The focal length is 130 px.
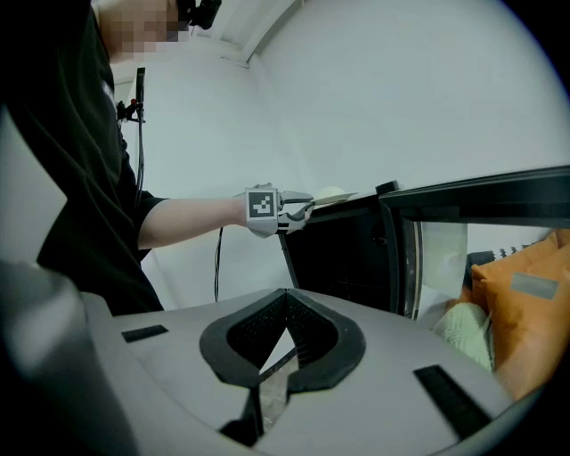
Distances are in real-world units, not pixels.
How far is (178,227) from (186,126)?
740 millimetres

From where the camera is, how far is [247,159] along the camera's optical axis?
782mm

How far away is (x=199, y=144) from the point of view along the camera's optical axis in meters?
0.609

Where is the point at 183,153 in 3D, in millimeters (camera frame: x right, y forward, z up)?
(-539, 558, 380)

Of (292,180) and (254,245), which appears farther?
(292,180)

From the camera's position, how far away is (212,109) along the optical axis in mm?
660

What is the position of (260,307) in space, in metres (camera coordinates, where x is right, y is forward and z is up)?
(-0.016, 0.077, -0.053)

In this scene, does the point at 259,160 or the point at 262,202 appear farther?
the point at 259,160

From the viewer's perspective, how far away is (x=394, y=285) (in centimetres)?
16.7

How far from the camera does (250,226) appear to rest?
0.725ft

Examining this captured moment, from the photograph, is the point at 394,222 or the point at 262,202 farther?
the point at 262,202

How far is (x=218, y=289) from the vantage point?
597 millimetres

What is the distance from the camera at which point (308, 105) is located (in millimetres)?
693

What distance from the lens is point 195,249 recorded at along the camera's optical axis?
0.560m

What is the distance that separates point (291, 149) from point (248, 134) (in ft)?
1.033

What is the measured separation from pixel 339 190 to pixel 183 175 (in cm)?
84.0

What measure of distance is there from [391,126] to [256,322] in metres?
0.813
